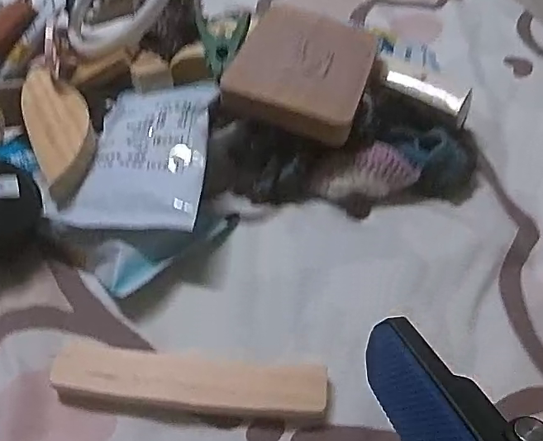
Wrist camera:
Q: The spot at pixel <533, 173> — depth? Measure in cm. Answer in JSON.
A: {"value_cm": 24.8}
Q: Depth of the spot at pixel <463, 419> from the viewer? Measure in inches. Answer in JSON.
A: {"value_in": 3.2}
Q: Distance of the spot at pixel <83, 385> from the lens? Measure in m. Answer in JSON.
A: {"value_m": 0.162}
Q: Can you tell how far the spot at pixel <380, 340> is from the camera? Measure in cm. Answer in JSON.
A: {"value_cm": 11.2}
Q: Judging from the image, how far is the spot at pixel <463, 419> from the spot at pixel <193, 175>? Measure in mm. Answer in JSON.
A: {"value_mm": 151}
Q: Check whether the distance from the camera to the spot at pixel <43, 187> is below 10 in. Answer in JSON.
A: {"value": true}
